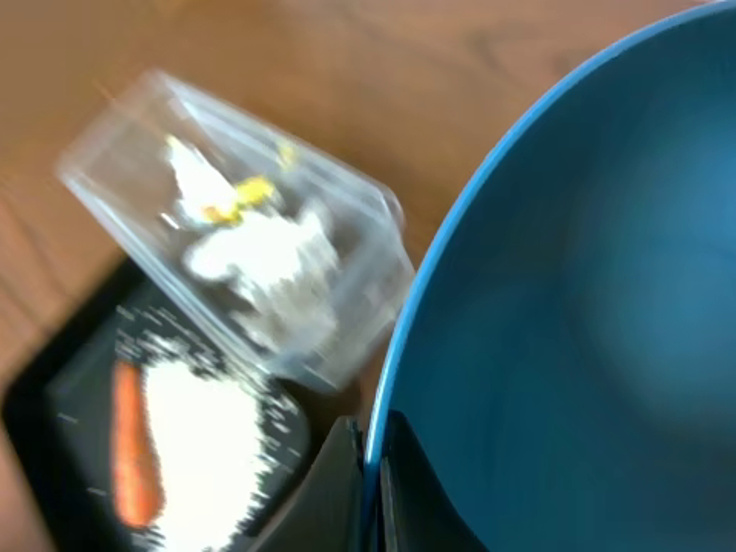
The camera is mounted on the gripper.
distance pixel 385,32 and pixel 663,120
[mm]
449mm

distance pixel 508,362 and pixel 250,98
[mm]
504mm

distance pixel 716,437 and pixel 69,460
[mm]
451mm

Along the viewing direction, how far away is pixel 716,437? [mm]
144mm

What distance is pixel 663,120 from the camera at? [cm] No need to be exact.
13cm

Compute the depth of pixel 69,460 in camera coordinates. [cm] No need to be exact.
41cm

